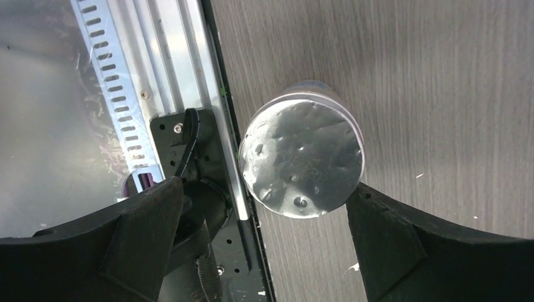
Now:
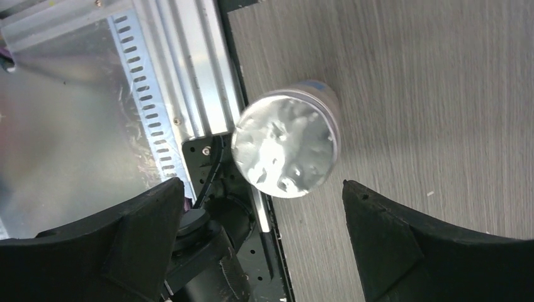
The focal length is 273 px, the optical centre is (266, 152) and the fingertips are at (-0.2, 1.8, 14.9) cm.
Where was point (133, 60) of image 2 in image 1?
[92, 22]
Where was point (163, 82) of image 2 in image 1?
[128, 49]
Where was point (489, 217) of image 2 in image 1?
[478, 201]
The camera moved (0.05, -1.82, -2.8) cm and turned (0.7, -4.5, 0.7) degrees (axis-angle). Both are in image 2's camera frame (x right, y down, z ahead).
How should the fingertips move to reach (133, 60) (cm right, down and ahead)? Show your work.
Match in image 1: (92, 22)
Lens distortion: small
Corrected for the turn = (92, 22) rotated by (-0.7, 4.5, -0.7) degrees = (120, 34)
Disparity in y = 34 − 60 = -26 px
Pixels from centre = 34 − 152 = -118 px
Depth = (focal length × move down − pixels from centre × move ahead) / disparity = (273 × (-1.82) − (-118) × (-2.8)) / (-26) = (-496.86 − 330.4) / (-26) = -827.26 / (-26) = 31.8 cm
Right of the camera ≈ -15.7 cm
Down from the camera ≈ -10.8 cm
Offset = (right, down, depth) − fingertips = (-15.7, -10.8, 31.8) − (-0.2, 1.8, 14.9) = (-15.5, -12.6, 16.9) cm
Would closing now pinch that exact spot? no
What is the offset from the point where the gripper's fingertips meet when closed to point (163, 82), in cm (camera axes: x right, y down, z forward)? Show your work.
Match in image 1: (128, 49)
Lens distortion: small
Corrected for the turn = (128, 49) rotated by (-0.7, 4.5, -0.7) degrees = (153, 58)
Disparity in y = 58 − 82 = -24 px
Pixels from centre = 58 − 152 = -94 px
Depth = (focal length × move down − pixels from centre × move ahead) / disparity = (273 × (-1.82) − (-94) × (-2.8)) / (-24) = (-496.86 − 263.2) / (-24) = -760.06 / (-24) = 31.7 cm
Right of the camera ≈ -12.1 cm
Down from the camera ≈ -8.2 cm
Offset = (right, down, depth) − fingertips = (-12.1, -8.2, 31.7) − (-0.2, 1.8, 14.9) = (-11.9, -10.0, 16.8) cm
Would closing now pinch that exact spot? no
